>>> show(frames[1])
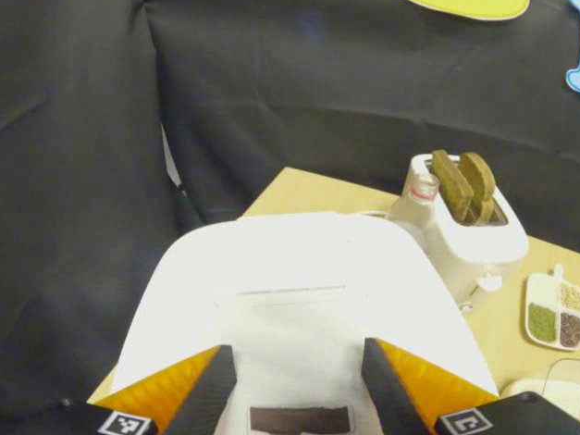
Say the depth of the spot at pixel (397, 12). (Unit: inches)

15.3

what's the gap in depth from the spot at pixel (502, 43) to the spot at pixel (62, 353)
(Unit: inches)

9.3

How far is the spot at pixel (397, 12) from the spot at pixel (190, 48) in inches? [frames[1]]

18.4

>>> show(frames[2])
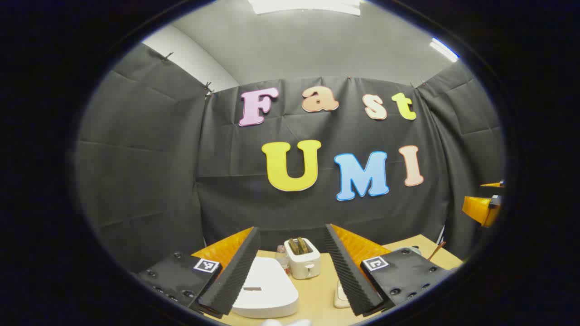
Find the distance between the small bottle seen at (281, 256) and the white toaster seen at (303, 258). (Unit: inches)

4.0

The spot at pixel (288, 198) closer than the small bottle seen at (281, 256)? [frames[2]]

no

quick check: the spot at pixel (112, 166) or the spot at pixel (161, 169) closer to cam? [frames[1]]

spot at pixel (112, 166)

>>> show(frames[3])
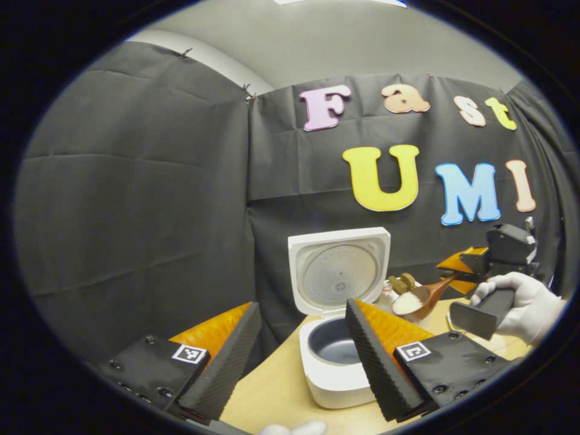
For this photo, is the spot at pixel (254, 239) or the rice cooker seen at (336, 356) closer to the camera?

rice cooker seen at (336, 356)

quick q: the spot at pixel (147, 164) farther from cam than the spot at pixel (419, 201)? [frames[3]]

no

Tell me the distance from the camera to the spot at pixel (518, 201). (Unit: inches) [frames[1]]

21.3

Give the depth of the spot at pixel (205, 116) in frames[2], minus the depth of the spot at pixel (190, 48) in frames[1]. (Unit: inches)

17.1

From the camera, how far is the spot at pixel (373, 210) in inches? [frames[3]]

31.0

